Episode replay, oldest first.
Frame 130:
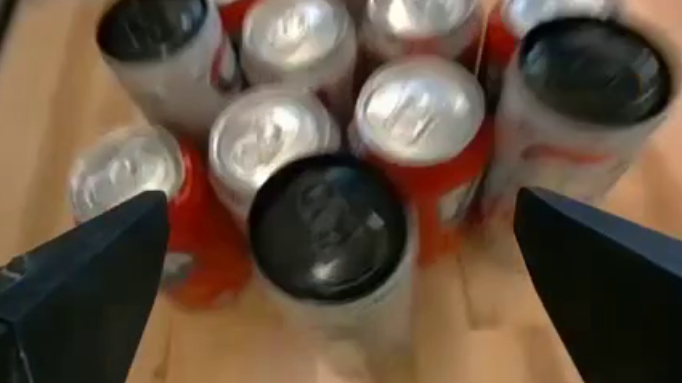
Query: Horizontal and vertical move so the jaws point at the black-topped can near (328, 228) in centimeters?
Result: left by 0.4, down by 3.6
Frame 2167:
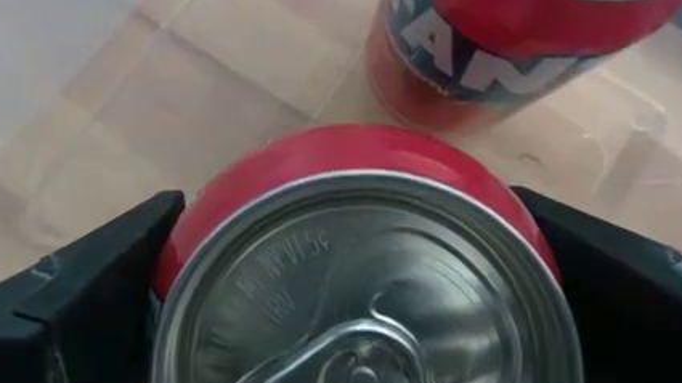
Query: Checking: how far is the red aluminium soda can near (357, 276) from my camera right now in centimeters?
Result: 7.6
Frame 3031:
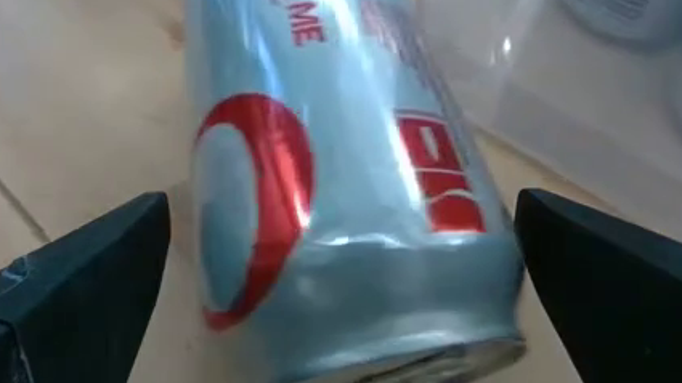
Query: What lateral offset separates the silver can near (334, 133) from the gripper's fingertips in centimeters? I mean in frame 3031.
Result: left by 0.6
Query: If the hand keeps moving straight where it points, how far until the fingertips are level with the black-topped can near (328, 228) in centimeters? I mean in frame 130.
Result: 5.6
